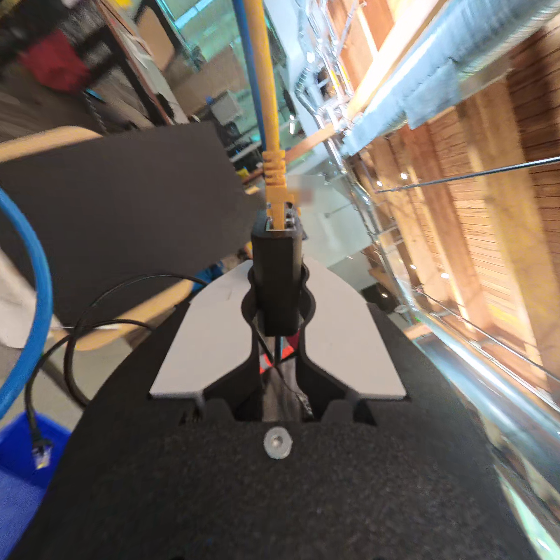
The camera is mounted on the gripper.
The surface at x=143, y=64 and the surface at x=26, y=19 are 1.42 m apart.
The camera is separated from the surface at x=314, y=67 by 4.21 m.
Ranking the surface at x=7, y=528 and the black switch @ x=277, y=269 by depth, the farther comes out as the surface at x=7, y=528.
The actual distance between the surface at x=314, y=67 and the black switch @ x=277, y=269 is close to 5.64 m.
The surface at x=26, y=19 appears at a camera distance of 0.89 m.
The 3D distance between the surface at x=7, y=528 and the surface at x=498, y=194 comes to 3.62 m.
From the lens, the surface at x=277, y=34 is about 4.08 m away.
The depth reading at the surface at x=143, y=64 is 2.00 m.
